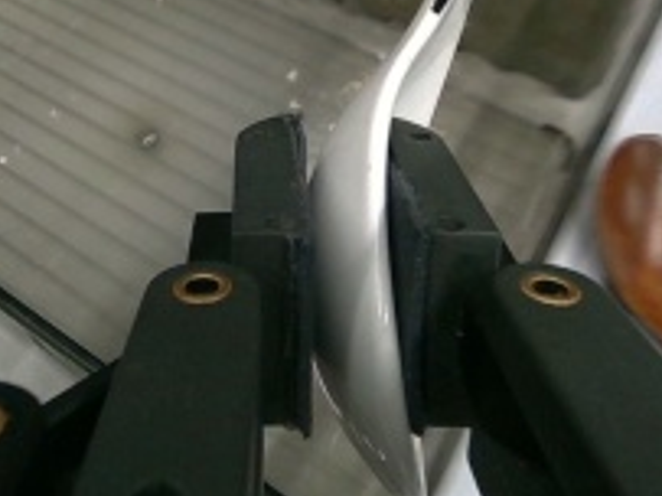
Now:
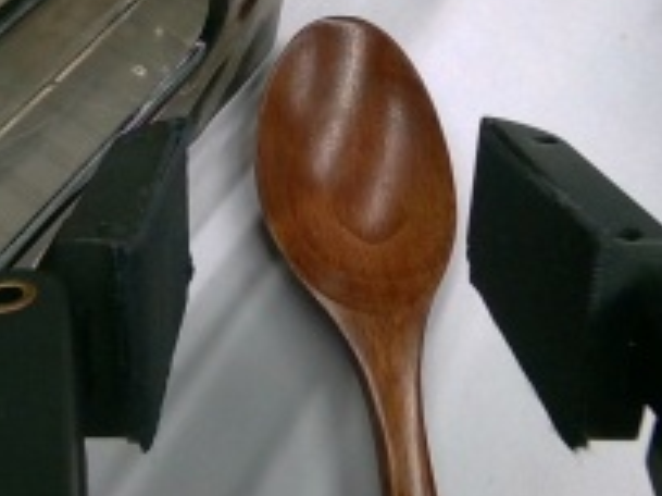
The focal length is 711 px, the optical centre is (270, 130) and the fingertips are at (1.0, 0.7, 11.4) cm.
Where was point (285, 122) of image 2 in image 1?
[623, 227]
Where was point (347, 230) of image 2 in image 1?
out of view
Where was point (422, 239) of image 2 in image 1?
out of view
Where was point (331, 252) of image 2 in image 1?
out of view
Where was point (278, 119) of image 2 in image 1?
[618, 224]
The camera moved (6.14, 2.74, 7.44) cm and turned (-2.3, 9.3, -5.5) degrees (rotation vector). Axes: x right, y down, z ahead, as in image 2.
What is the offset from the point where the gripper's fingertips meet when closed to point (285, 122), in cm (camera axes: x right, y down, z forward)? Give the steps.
In image 1: (623, 227)
Lens distortion: small
Without the rotation = (623, 227) rotated by (2.3, -9.3, 5.5) degrees = (479, 219)
Disparity in x = 479 - 285 = 194 px
Pixels from centre = 479 - 270 = 209 px
Depth = (focal length * move right - pixels from centre * move ahead) / disparity = (711 * 6.14 - 209 * 7.44) / 194 = (4365.54 - 1554.96) / 194 = 2810.58 / 194 = 14.5 cm
Right of the camera = (x - centre x) * depth / focal length = (285 - 270) * 14.5 / 711 = 0.3 cm
Down from the camera = (y - centre y) * depth / focal length = (122 - 130) * 14.5 / 711 = -0.2 cm
From the fingertips = (right, down, depth) - fingertips = (0.3, -0.2, 14.5) - (1.0, 0.7, 11.4) = (-0.7, -0.9, 3.1) cm
If I closed now, would that point be between the fingertips? no
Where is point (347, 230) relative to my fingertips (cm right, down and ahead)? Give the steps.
In image 1: out of view, so can't triangulate
Depth ~ 13.7 cm
Right of the camera = (x - centre x) * depth / focal length = (347 - 270) * 13.7 / 711 = 1.5 cm
Down from the camera = (y - centre y) * depth / focal length = (230 - 130) * 13.7 / 711 = 1.9 cm
From the fingertips = (right, down, depth) - fingertips = (1.5, 1.9, 13.7) - (1.0, 0.7, 11.4) = (0.5, 1.2, 2.3) cm
If I closed now, would that point be between the fingertips? no
